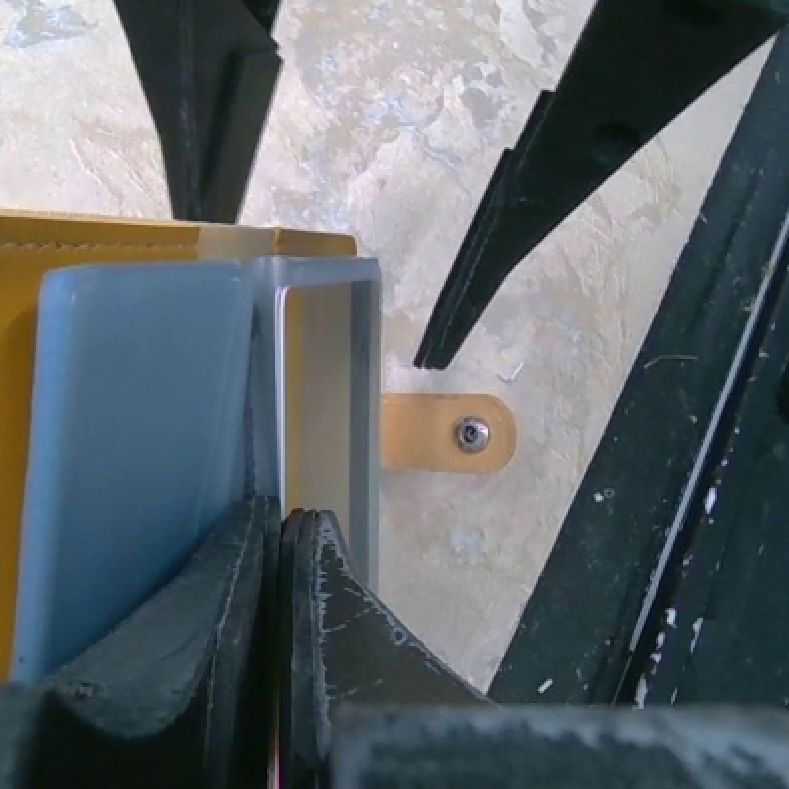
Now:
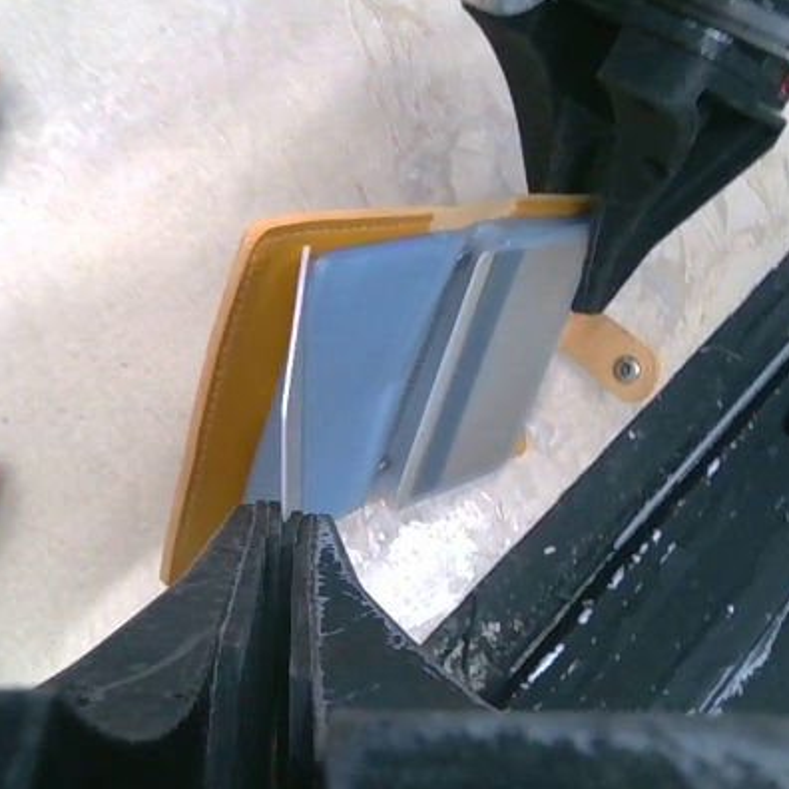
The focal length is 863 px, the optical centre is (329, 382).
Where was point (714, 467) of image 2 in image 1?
[712, 499]
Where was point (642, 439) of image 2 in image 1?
[614, 497]
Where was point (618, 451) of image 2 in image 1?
[587, 524]
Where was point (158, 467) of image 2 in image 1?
out of view
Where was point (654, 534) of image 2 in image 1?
[669, 616]
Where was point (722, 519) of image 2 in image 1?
[750, 561]
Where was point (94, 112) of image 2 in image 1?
out of view
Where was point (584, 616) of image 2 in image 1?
hidden
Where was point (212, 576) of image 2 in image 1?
on the gripper
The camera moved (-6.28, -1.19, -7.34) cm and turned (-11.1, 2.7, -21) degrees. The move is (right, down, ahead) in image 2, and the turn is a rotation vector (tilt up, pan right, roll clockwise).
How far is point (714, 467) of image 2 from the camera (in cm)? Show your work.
Same point in image 1: (712, 499)
Lens distortion: small
Corrected for the turn = (712, 499) rotated by (11.1, -2.7, 21) degrees = (623, 451)
Disparity in x = 623 − 714 = -91 px
Pixels from centre = 623 − 329 = 294 px
Depth = (focal length × move right − pixels from centre × move ahead) ÷ disparity = (863 × (-6.28) − 294 × (-7.34)) ÷ (-91) = (-5419.64 − (-2157.96)) ÷ (-91) = -3261.68 ÷ (-91) = 35.8 cm
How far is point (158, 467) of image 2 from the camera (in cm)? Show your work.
Same point in image 1: out of view, so can't triangulate
Depth ≈ 27.2 cm
